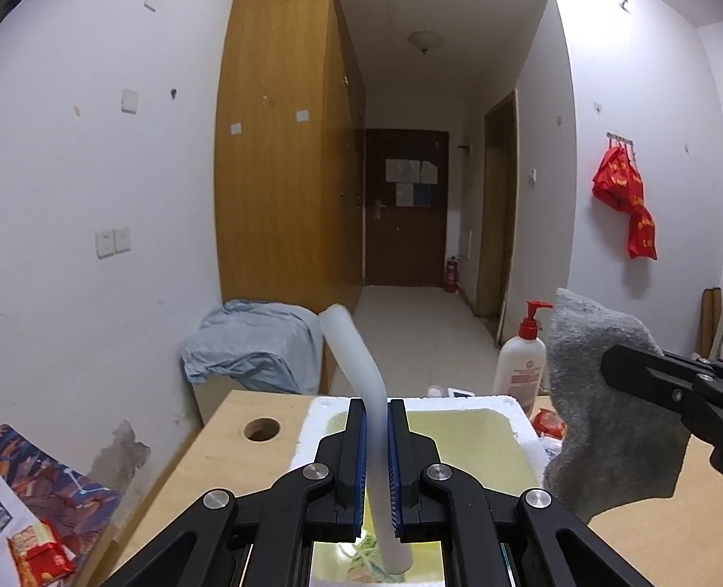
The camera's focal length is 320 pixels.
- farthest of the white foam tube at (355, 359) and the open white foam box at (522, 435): the open white foam box
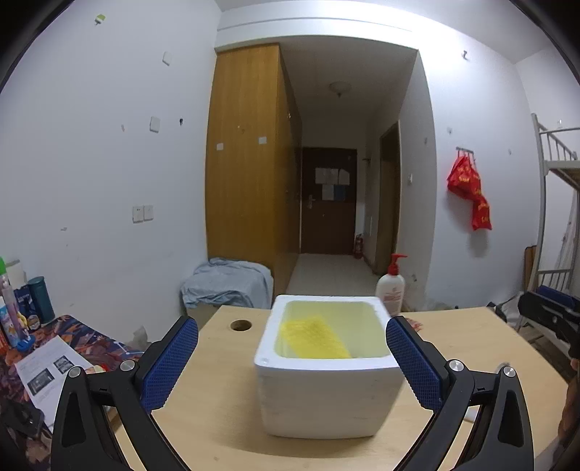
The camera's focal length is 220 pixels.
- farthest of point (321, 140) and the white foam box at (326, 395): point (321, 140)
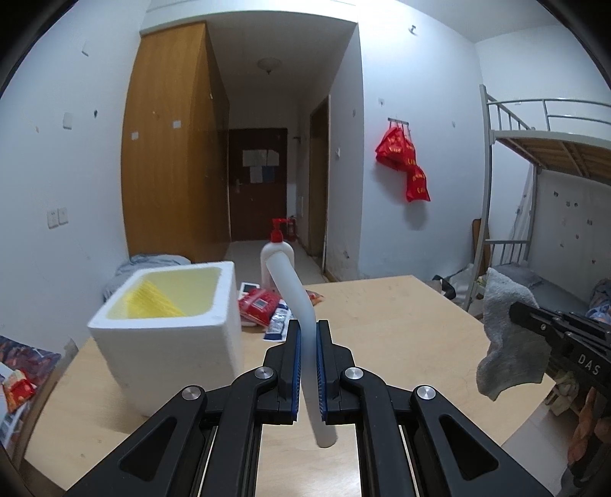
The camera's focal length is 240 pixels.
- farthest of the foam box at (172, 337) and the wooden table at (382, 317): the wooden table
